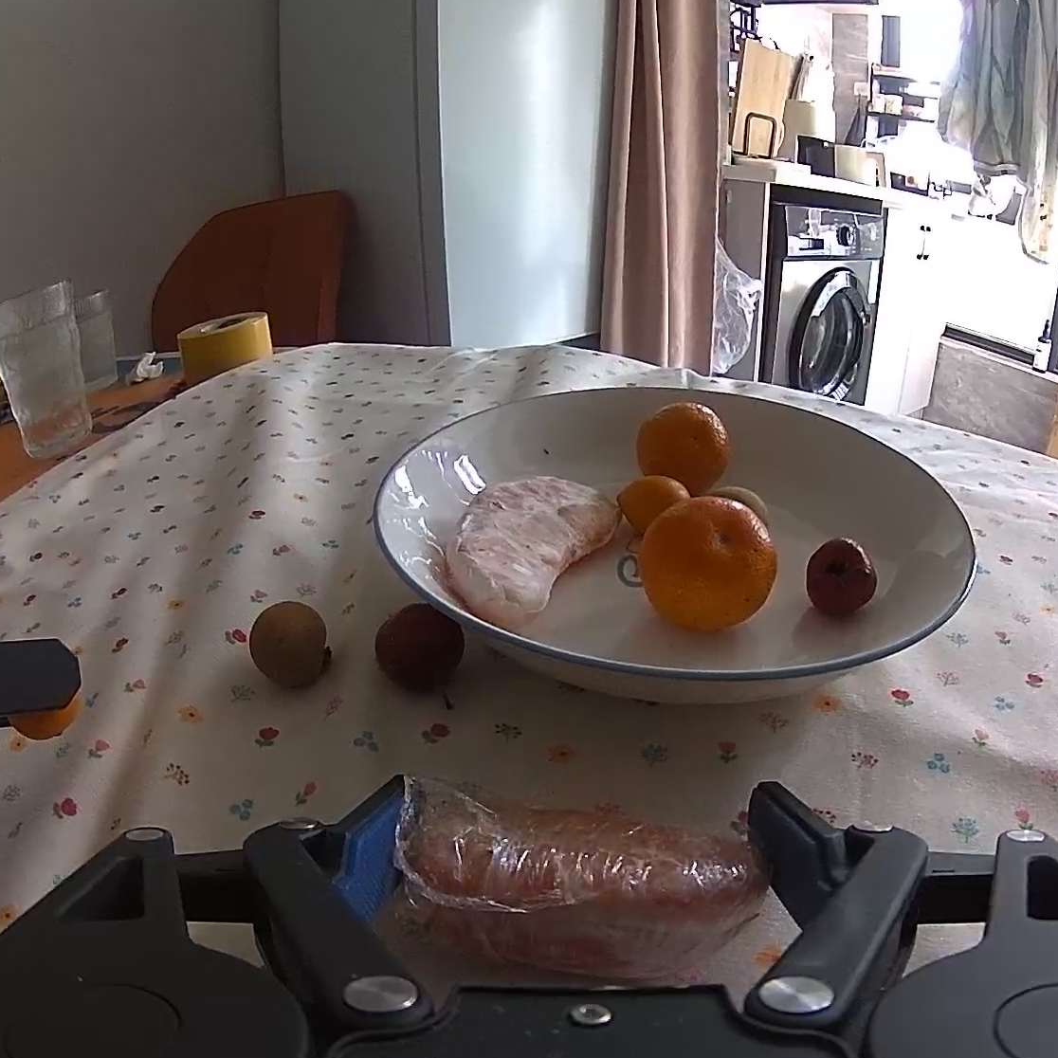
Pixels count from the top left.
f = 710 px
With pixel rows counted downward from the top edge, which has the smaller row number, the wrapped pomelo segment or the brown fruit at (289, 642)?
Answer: The brown fruit
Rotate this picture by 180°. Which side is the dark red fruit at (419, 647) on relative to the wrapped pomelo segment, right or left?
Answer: Right
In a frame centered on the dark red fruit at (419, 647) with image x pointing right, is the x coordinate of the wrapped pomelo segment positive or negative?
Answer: Positive
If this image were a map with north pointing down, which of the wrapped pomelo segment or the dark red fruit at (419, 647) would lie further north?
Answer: The wrapped pomelo segment
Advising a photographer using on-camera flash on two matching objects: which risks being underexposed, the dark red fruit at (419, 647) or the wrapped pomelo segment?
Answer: The dark red fruit
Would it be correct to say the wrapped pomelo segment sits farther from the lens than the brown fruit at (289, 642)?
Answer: No
